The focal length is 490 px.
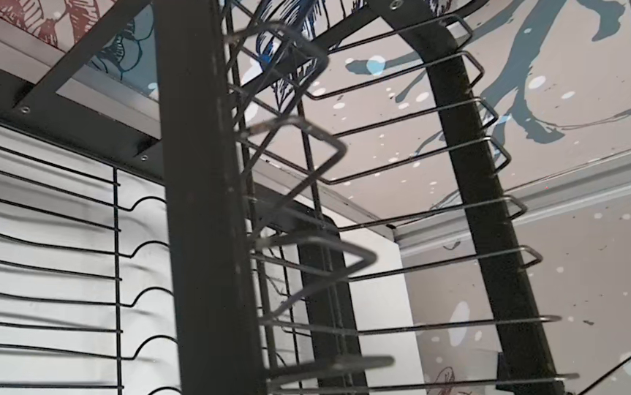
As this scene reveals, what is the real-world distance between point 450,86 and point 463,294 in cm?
64.0

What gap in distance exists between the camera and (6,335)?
10.25 inches

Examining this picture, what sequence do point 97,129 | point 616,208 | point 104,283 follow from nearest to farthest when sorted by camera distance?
point 97,129
point 104,283
point 616,208

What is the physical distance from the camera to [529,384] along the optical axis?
246 millimetres

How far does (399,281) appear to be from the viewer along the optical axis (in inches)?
32.72

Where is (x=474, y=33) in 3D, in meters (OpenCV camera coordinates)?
(0.136, -0.140, 0.545)

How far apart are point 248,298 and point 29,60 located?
0.34 m

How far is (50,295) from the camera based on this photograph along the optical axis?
0.966ft

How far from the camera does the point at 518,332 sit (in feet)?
0.83

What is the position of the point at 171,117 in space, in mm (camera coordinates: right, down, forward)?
(-37, -20, 125)

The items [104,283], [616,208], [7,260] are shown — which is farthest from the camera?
[616,208]

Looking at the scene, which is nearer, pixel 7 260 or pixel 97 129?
pixel 7 260

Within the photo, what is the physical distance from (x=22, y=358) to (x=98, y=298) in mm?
70

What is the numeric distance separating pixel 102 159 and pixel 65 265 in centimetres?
7.7

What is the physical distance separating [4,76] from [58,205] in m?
0.11

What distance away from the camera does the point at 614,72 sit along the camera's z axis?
0.64m

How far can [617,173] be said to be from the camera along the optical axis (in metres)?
0.81

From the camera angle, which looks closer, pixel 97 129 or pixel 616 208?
pixel 97 129

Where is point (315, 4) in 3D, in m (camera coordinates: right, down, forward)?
(-0.006, -0.155, 0.463)

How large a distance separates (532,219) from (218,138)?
81.2 centimetres

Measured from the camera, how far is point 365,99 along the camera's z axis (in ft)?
1.97

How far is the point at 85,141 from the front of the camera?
1.023 feet
